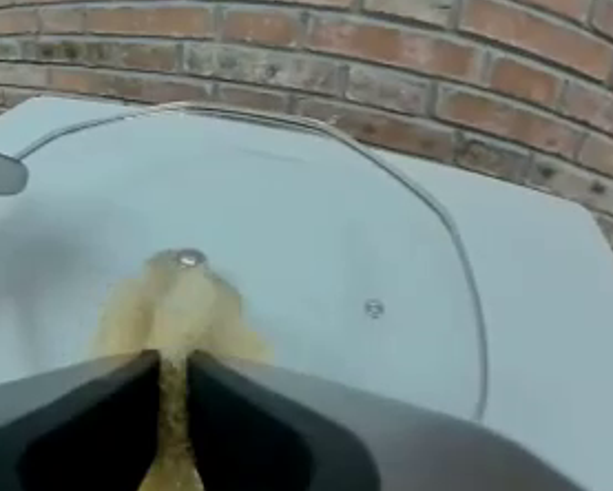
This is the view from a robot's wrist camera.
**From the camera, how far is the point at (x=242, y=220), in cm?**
28.2 centimetres.

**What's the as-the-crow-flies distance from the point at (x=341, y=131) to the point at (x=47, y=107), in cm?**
44.5 centimetres.

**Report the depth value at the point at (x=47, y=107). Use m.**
0.351 metres.

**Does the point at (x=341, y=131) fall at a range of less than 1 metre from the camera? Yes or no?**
Yes.

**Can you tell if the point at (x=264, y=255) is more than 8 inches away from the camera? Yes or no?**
Yes.

